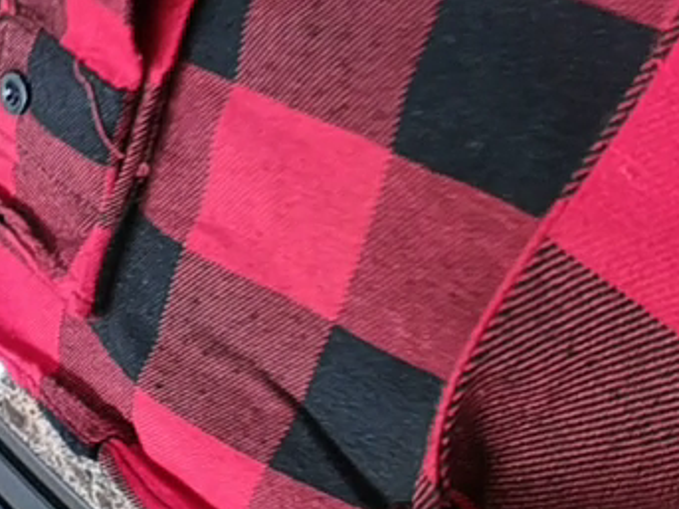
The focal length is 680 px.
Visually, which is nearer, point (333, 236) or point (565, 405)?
point (565, 405)

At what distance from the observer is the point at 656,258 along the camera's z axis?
0.091m

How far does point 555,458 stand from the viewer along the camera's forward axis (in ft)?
0.335

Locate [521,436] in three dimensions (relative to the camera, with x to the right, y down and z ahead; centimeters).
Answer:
(2.9, 3.0, 10.4)

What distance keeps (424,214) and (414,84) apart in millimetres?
25

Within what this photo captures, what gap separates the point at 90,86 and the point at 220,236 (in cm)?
4.8

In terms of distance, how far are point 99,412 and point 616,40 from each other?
161 mm

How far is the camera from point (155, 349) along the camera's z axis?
0.537 ft

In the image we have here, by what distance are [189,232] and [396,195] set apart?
5.2 cm

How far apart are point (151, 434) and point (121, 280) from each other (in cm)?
4.0

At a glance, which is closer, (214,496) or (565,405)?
(565,405)

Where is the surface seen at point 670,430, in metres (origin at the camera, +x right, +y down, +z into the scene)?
(0.050, 0.028, 0.093)

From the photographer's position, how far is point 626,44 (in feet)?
0.348

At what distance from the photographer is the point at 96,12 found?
144mm

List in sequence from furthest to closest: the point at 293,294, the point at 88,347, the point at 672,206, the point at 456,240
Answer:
the point at 88,347 > the point at 293,294 > the point at 456,240 > the point at 672,206

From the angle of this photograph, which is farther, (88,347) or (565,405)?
(88,347)

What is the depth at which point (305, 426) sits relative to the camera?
151 millimetres

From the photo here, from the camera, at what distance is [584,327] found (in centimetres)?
9.7

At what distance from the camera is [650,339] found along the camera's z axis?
9.3 cm

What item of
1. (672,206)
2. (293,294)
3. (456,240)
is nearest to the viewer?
(672,206)

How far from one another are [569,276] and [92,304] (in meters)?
0.120

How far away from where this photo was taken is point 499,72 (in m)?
0.117

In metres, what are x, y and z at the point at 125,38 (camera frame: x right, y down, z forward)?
(-0.048, -0.046, 0.140)
